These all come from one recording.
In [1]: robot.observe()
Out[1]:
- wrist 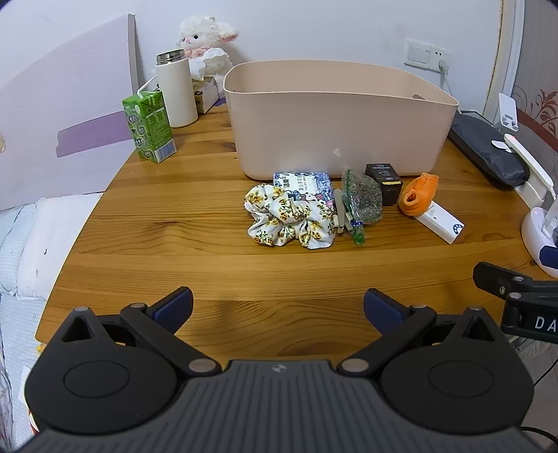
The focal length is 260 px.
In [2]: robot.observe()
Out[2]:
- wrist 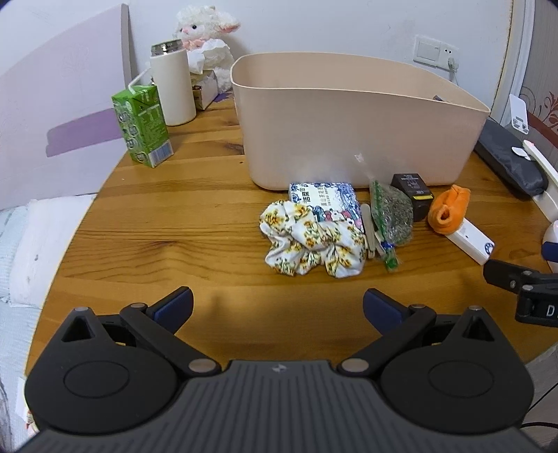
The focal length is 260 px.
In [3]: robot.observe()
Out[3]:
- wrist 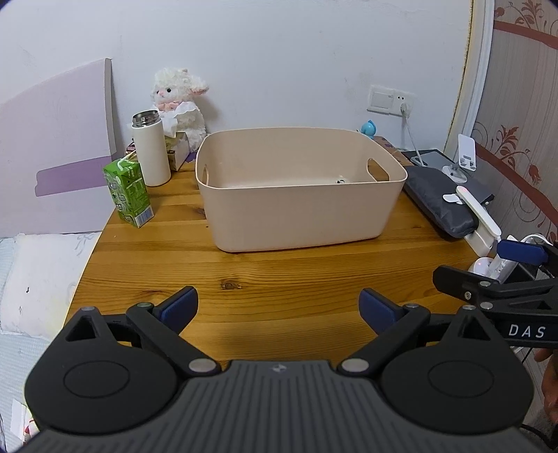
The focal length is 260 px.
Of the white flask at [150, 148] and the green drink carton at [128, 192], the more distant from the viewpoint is the white flask.
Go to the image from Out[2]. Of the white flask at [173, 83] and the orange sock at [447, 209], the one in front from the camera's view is the orange sock.
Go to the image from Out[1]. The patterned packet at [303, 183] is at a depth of 28.0 centimetres.
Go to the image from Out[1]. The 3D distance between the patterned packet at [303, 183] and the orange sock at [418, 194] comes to 12.8 centimetres.
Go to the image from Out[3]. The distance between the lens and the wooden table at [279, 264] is 36.1 centimetres.
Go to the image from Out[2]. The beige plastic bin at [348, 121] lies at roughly 20.5 centimetres from the camera.
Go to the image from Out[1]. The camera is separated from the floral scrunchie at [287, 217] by 22.6 centimetres.
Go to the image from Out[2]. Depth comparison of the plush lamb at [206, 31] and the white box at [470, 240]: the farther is the plush lamb.
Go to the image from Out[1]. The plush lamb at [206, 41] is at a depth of 48.9 centimetres.
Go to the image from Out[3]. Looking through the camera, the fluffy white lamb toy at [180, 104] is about 56.8 centimetres away.
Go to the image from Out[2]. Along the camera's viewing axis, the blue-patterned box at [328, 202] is 23.5 centimetres out.
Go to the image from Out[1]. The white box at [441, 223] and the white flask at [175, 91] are 47.5 centimetres apart.
